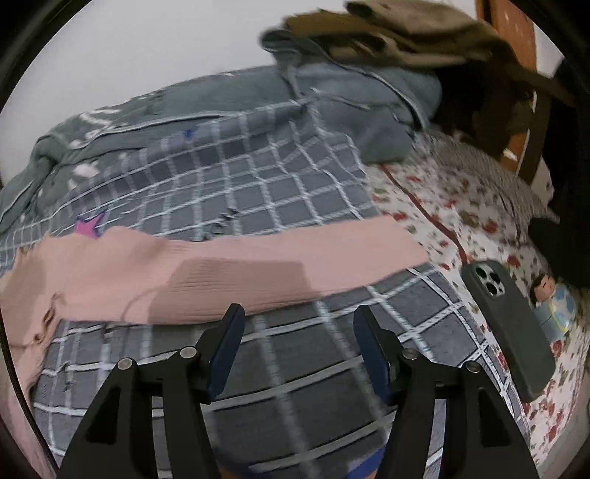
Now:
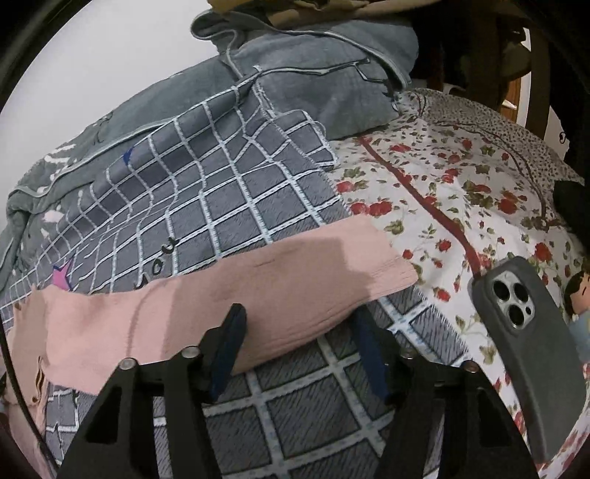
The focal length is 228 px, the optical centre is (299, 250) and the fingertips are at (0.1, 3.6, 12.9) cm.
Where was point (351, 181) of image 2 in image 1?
[378, 196]
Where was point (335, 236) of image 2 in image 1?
[373, 227]
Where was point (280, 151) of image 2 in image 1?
[326, 163]
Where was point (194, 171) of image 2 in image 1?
[243, 163]
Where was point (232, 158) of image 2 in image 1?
[280, 160]
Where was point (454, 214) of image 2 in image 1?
[451, 227]
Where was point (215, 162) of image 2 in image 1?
[266, 160]
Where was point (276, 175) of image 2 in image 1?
[325, 179]
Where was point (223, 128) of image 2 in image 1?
[276, 133]
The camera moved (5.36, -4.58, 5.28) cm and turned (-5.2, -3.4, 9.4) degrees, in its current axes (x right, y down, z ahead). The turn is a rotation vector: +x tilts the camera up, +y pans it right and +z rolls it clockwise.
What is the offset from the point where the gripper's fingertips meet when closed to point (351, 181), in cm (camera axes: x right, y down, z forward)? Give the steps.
In image 1: (378, 196)
Lens distortion: too large to triangulate
Depth by eye ≈ 21.3 cm
Right of the camera ≈ 5.1 cm
Down from the camera ≈ -6.8 cm
From the fingertips = (right, down, depth) - fingertips = (5.1, -6.8, 21.3) - (0.1, 3.6, 12.9) = (5.0, -10.4, 8.4) cm
Between the fingers? no
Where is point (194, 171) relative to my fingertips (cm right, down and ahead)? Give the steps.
In image 1: (243, 163)
Lens distortion: too large to triangulate
Depth by eye ≈ 27.3 cm
Right of the camera ≈ -14.3 cm
Down from the camera ≈ -10.8 cm
From the fingertips = (right, down, depth) - fingertips = (-14.3, -10.8, 27.3) - (0.1, 3.6, 12.9) = (-14.4, -14.4, 14.4) cm
Between the fingers? no
